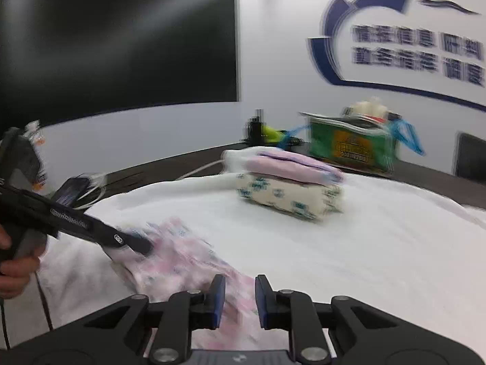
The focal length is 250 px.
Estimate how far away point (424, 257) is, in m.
0.277
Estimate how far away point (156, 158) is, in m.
2.074
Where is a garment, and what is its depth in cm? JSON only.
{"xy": [308, 201], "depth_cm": 37.4}
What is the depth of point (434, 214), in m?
0.394
